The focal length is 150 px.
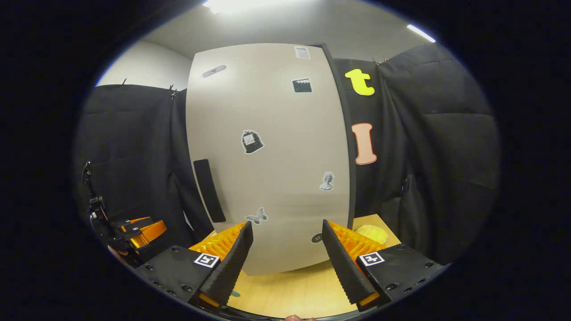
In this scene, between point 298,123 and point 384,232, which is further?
point 384,232

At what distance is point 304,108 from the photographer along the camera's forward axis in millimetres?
277

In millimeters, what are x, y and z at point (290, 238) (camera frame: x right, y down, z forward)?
(8, 219, 323)

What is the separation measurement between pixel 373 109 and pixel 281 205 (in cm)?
87.2

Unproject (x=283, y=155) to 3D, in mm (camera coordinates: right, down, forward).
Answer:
(-6, -19, 288)

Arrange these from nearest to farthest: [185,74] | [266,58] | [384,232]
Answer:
[266,58] < [384,232] < [185,74]

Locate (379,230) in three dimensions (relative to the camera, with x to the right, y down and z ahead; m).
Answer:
(0.401, 0.326, 0.455)

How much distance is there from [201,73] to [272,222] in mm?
436

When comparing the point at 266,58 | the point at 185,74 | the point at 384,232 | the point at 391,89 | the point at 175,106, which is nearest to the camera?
the point at 266,58

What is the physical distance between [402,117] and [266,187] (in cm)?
90.9

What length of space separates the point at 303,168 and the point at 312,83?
0.219 meters

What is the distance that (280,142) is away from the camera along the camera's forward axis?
28.2 cm

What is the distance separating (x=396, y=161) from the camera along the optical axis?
0.706 meters

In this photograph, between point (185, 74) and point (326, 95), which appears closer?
point (326, 95)

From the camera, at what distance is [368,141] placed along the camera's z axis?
76.8cm

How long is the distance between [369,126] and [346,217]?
0.693 meters

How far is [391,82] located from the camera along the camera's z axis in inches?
23.34

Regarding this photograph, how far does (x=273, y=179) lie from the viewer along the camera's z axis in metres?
0.291

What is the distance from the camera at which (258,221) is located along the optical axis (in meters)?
0.299

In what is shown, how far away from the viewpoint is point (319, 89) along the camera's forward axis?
271 millimetres

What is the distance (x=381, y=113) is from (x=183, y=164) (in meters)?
1.462

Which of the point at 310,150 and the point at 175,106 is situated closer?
the point at 310,150

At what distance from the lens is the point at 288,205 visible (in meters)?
0.305
